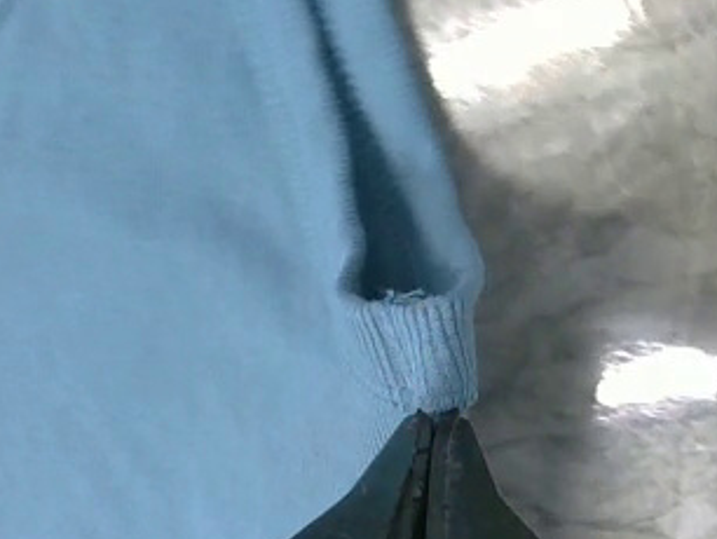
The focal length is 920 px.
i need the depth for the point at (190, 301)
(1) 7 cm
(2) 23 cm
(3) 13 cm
2
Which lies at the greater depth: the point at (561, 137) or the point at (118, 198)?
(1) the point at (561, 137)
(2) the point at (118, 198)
2
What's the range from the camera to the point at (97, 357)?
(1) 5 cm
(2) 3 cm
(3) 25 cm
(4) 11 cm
3
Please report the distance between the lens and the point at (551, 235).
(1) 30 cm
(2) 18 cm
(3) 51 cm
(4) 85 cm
2
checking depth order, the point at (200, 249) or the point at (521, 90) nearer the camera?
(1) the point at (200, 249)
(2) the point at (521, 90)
2
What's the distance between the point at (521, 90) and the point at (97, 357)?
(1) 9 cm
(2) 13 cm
2
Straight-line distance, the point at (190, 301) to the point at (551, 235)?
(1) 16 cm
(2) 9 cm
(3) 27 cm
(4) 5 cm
2
